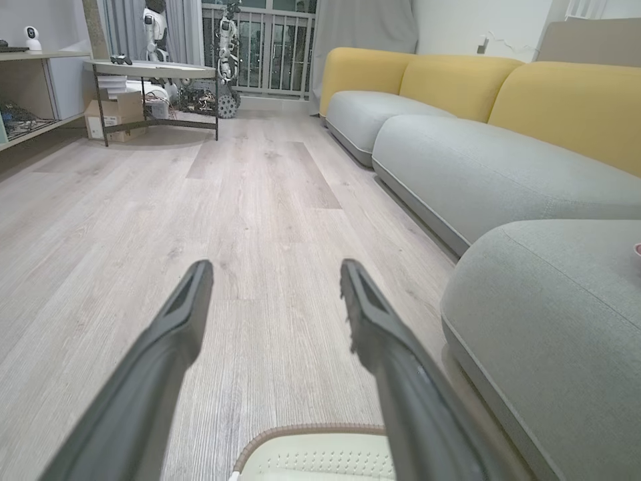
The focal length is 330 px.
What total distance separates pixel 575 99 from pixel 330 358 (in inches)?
58.46

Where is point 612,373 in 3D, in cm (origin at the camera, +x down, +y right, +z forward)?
(16.3, 35.7, 42.3)

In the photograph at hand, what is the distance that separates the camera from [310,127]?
2999 mm

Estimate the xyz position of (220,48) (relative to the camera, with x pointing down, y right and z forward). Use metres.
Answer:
(-1.812, -0.937, 2.910)

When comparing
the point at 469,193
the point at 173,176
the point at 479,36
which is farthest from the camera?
the point at 479,36

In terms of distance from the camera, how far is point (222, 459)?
0.526 m

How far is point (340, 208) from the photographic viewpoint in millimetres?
1485

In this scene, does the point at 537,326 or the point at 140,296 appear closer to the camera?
the point at 537,326

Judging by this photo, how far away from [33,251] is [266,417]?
901 mm

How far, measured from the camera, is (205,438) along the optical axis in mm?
552

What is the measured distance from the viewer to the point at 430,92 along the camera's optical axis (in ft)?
7.972

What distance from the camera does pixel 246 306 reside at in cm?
84.8

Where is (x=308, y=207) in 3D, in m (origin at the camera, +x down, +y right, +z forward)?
(-0.149, -0.056, 1.458)

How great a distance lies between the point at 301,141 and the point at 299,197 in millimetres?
1114

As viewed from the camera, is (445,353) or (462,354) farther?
(445,353)

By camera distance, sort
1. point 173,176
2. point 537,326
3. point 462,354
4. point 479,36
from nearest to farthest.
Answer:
point 537,326, point 462,354, point 173,176, point 479,36

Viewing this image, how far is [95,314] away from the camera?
745 millimetres

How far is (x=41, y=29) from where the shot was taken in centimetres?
184.3

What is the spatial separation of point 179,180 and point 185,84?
83.10 inches

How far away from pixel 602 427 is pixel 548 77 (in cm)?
164.5

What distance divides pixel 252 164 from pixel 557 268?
1.652 metres

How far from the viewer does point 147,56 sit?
2.827 metres
